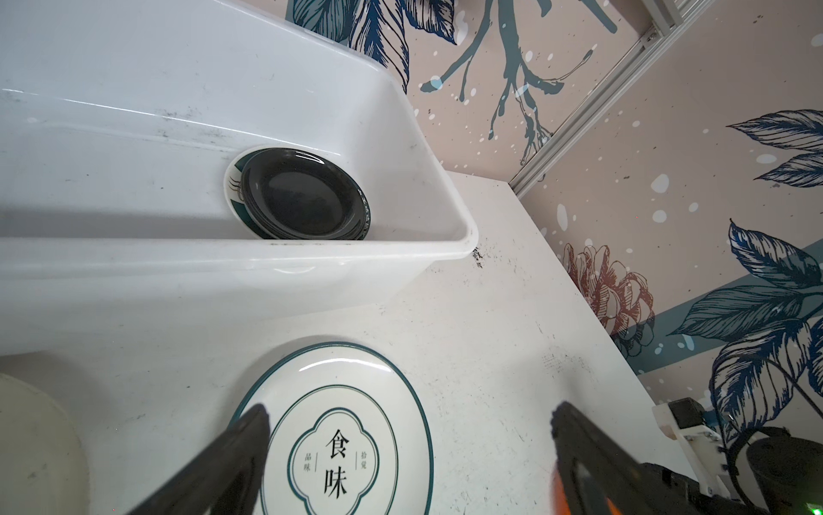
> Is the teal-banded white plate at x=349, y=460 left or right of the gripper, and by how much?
left: 5.1cm
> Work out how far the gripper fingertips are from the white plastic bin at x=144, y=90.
43.6cm
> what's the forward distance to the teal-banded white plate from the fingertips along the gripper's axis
9.0cm
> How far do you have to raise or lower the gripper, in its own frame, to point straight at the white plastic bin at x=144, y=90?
up: 9.3cm
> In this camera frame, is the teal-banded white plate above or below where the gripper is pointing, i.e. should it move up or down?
down
